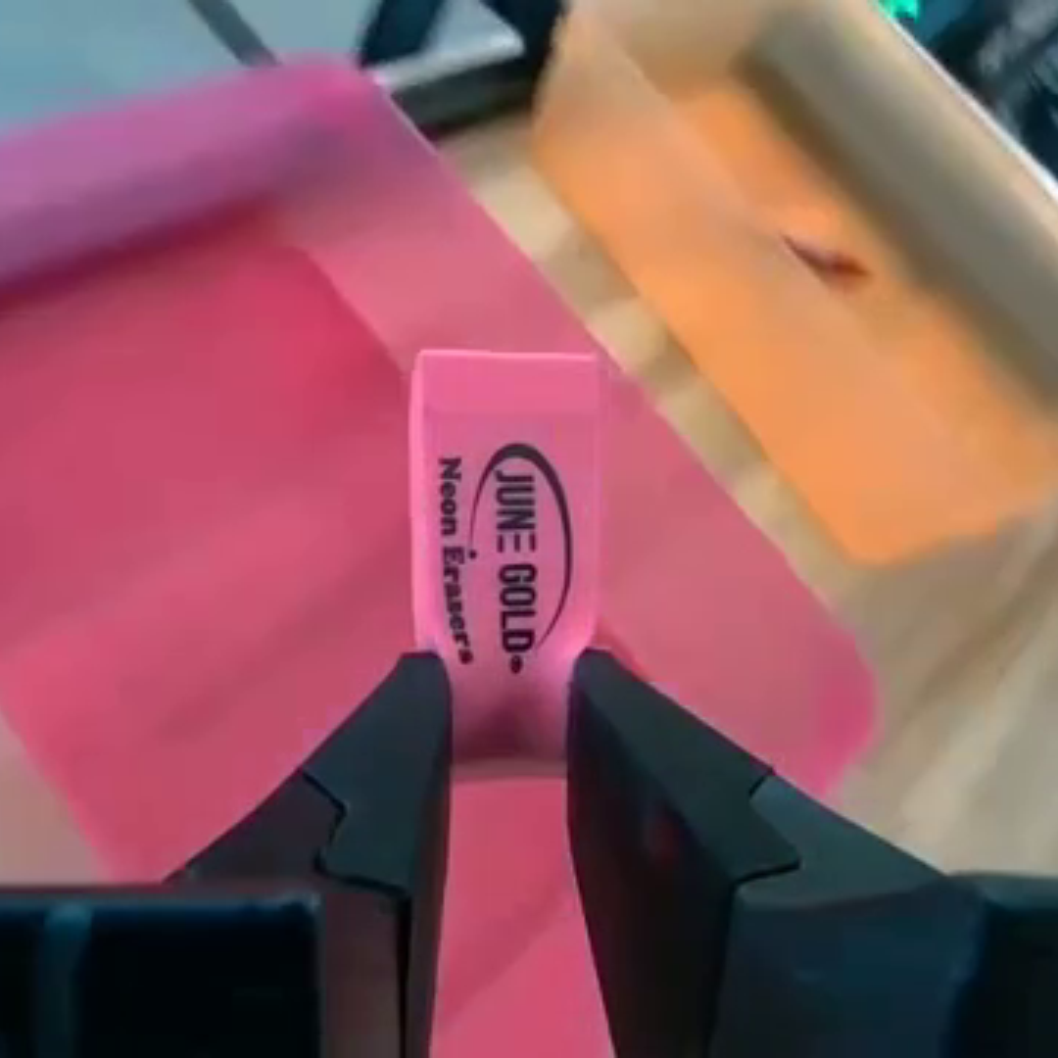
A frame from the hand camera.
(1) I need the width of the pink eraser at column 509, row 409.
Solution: 2.0 cm
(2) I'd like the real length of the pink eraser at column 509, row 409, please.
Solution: 4.3 cm
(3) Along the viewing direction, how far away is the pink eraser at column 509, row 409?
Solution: 10.3 cm
